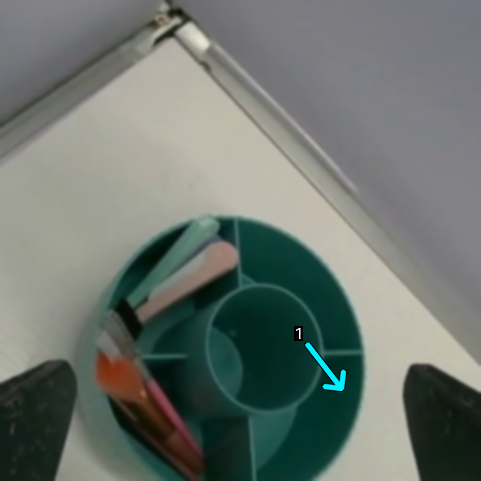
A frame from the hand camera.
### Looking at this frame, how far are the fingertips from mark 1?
approx. 19.4 cm

